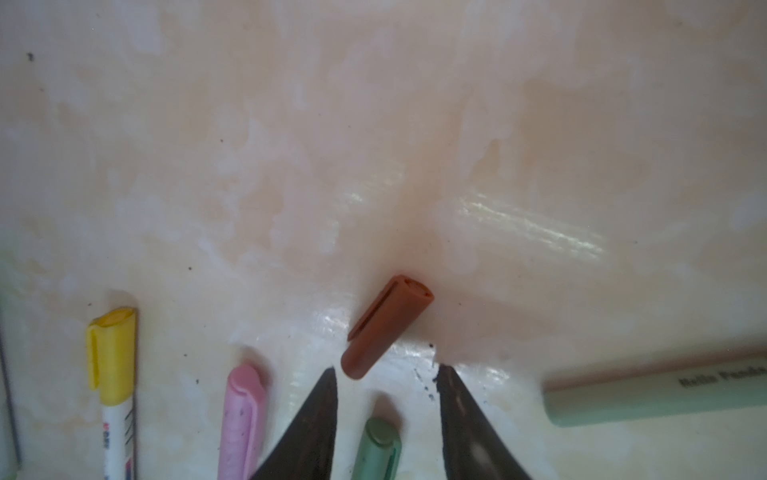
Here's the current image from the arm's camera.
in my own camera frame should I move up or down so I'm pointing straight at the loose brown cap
Up.
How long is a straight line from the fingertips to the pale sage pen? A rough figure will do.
Approximately 9 centimetres.
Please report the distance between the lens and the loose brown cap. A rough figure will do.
Approximately 9 centimetres.
